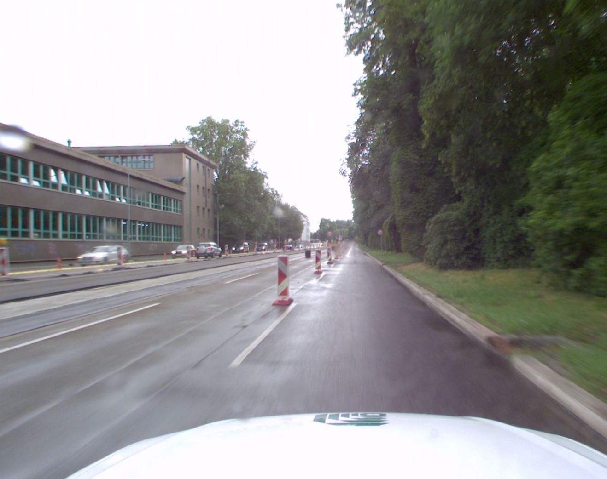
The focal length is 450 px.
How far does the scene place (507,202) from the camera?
17.0 m

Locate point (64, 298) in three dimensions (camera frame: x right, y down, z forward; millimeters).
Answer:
(-6366, 1577, 12735)

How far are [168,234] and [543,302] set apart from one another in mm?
62493

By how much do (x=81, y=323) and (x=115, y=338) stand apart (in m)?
1.59

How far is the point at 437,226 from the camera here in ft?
68.4

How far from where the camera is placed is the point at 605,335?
509cm

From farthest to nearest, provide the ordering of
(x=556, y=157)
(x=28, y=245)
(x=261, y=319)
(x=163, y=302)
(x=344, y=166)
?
(x=344, y=166) > (x=28, y=245) > (x=163, y=302) > (x=556, y=157) > (x=261, y=319)

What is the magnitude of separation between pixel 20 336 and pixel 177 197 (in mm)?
64215

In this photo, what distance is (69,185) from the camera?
1739 inches

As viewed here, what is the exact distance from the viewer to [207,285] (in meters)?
15.8

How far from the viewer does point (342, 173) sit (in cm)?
4680

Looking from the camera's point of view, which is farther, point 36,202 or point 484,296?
point 36,202

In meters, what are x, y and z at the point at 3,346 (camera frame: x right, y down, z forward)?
(-4.03, 1.45, 6.48)

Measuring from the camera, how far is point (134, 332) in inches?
299

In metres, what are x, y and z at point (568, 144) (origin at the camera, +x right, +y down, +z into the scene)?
(6.10, -2.15, 9.72)

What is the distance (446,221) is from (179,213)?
56.8 meters

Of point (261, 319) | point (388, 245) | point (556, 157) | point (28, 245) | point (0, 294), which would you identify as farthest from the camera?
point (388, 245)

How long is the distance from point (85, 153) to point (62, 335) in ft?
144

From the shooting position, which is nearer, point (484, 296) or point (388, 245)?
point (484, 296)

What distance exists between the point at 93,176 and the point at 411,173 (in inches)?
1399

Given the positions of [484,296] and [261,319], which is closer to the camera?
[261,319]

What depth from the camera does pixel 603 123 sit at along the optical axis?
10863 millimetres

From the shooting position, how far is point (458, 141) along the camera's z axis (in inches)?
703
